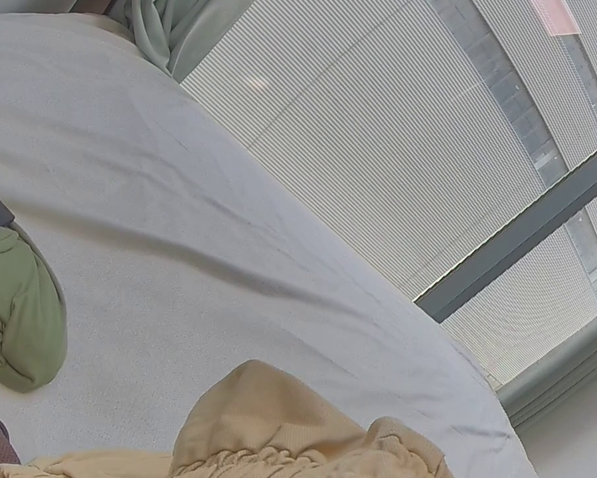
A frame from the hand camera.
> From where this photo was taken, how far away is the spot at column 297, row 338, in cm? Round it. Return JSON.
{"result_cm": 54}
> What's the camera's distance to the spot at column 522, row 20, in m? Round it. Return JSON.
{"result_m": 0.98}
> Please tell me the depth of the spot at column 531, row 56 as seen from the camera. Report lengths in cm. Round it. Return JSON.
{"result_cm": 103}
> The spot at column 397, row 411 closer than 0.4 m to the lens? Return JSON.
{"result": false}
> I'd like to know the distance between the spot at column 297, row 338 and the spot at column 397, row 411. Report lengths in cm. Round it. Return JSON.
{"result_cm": 24}
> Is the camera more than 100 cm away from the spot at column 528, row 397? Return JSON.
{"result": true}
